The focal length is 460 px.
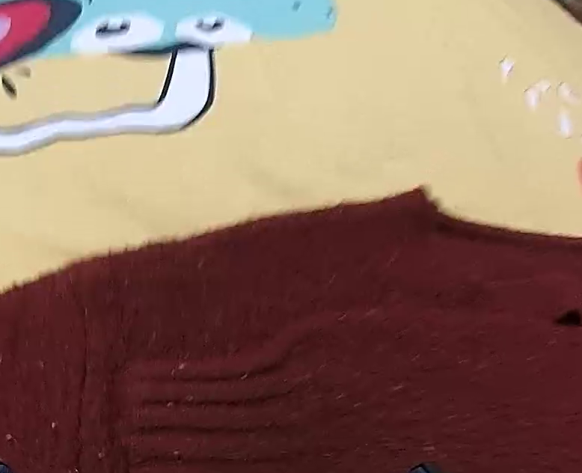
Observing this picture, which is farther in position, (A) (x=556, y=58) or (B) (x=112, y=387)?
(A) (x=556, y=58)

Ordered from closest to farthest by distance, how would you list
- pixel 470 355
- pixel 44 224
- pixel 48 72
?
pixel 470 355, pixel 44 224, pixel 48 72

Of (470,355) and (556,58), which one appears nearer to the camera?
(470,355)

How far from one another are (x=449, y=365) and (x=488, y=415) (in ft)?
0.095

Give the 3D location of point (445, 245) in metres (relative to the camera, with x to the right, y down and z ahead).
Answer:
(0.083, 0.002, 0.241)

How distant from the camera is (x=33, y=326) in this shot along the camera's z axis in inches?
6.96

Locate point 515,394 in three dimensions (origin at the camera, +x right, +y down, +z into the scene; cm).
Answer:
(10.7, 6.6, 18.8)

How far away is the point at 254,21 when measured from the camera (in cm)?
43.5

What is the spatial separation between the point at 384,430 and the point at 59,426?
127 mm

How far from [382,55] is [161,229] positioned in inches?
11.34

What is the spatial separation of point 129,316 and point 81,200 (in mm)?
104

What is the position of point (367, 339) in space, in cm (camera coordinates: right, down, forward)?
(3.3, 4.2, 19.3)

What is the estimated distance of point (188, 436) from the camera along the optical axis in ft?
0.507

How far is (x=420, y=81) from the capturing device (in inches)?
15.28

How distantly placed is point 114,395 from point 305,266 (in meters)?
0.101

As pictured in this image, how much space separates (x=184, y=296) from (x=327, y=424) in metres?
0.081

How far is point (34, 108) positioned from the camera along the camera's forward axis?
0.315 m

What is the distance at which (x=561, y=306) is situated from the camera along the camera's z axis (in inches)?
8.90

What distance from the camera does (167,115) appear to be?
12.24 inches

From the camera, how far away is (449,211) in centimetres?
27.8

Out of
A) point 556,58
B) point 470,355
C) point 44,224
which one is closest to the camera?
point 470,355

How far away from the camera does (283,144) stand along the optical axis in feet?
0.984

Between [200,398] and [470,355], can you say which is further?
[470,355]
